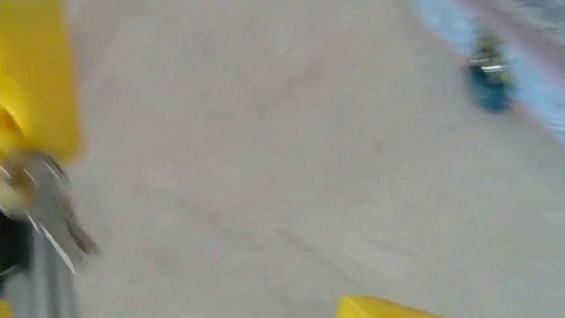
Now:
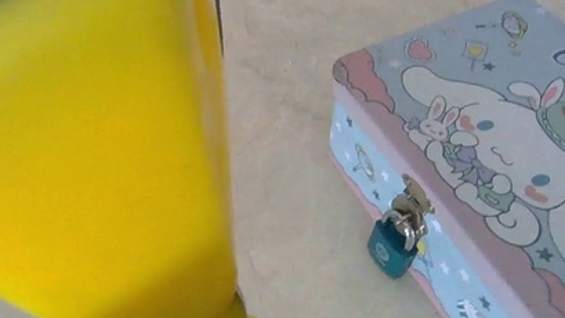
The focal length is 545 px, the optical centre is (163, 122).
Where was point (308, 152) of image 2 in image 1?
[401, 27]
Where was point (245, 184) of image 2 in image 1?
[347, 70]
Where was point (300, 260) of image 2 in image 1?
[407, 120]
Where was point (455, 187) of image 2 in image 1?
[517, 14]
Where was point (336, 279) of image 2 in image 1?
[442, 128]
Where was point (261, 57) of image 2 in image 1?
out of view
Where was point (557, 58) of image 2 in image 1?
out of view
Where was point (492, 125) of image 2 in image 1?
out of view
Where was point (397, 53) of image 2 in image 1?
out of view
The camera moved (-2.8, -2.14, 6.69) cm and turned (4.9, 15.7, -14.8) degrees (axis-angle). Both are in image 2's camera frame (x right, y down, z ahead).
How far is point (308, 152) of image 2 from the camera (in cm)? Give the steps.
Same point in image 1: (401, 27)
Lens distortion: small
Corrected for the turn = (401, 27) rotated by (-4.9, -15.7, 14.8) degrees = (248, 120)
Parallax in x = 248 − 308 = -60 px
Pixels from centre = 248 − 163 = 85 px
Depth = (focal length × move right − pixels from centre × move ahead) / parallax = (545 × (-2.8) − 85 × 6.69) / (-60) = (-1526 − 568.65) / (-60) = -2094.65 / (-60) = 34.9 cm
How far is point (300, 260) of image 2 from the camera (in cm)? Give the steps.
Same point in image 1: (407, 120)
Lens distortion: small
Corrected for the turn = (407, 120) rotated by (-4.9, -15.7, 14.8) degrees = (234, 205)
Parallax in x = 234 − 300 = -66 px
Pixels from centre = 234 − 163 = 71 px
Depth = (focal length × move right − pixels from centre × move ahead) / parallax = (545 × (-2.8) − 71 × 6.69) / (-66) = (-1526 − 474.99) / (-66) = -2000.99 / (-66) = 30.3 cm
